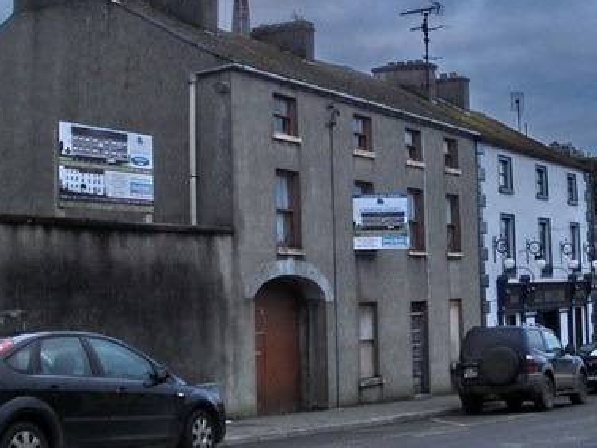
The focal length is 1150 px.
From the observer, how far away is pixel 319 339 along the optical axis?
26.3 meters

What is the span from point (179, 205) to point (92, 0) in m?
5.19

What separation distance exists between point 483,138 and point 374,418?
43.4 feet

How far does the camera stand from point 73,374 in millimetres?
12994

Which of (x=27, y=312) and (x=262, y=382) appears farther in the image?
(x=262, y=382)

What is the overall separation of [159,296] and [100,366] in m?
8.17

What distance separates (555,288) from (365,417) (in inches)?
679

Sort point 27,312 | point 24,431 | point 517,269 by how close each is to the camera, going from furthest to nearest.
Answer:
point 517,269, point 27,312, point 24,431

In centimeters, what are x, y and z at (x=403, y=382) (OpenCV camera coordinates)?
(267, 404, 2933)

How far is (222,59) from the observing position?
2396cm

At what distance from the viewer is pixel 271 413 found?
2513 centimetres

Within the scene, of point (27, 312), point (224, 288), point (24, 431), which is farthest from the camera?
point (224, 288)

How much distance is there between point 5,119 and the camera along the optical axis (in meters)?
26.7

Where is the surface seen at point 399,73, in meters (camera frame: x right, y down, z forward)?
(3.39, -5.04, 38.32)

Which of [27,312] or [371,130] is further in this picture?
[371,130]

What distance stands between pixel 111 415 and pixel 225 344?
9.93 meters

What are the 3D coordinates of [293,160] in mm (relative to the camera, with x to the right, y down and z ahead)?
(-105, -1420, 25794)

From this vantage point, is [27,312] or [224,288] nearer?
[27,312]

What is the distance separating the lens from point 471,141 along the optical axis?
111 ft

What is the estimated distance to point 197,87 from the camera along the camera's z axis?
24.4 metres

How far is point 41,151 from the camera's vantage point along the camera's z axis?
84.7 feet

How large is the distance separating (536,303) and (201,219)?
16737 mm

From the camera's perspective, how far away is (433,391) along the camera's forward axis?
3113 cm
